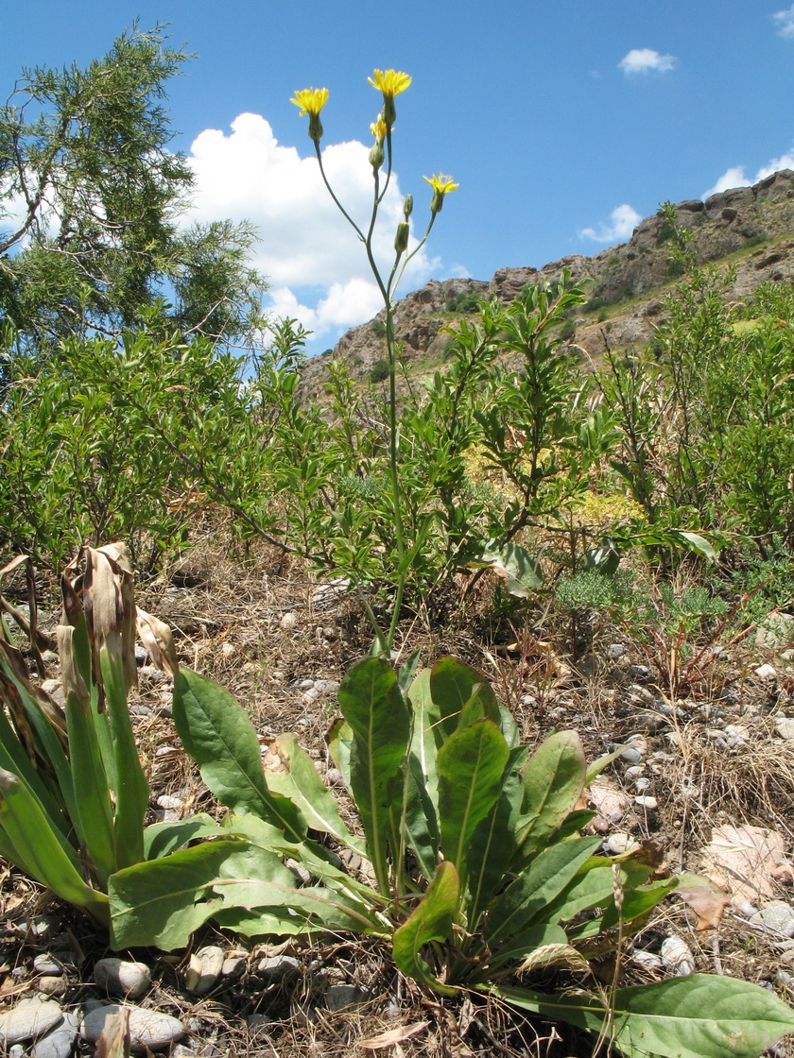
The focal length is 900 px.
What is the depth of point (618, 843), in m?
0.754
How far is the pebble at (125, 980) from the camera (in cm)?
61.9
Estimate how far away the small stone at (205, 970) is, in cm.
63.4
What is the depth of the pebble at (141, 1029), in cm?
58.4
